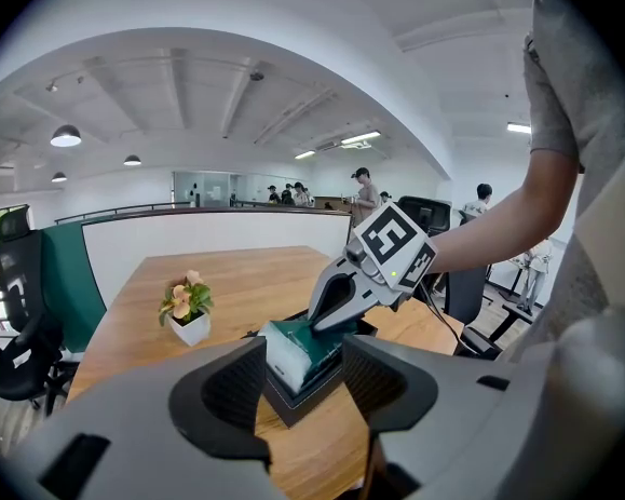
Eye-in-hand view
What's the camera's distance to the surface at column 283, row 257? I need it in m. A rough figure will do. Answer: roughly 0.9 m
Find the box and give the pixel. If it isn't there, say "absent". Answer: column 309, row 394
Say which is nearer to the lens: the surface at column 240, row 267 or the surface at column 437, row 145. Answer: the surface at column 240, row 267
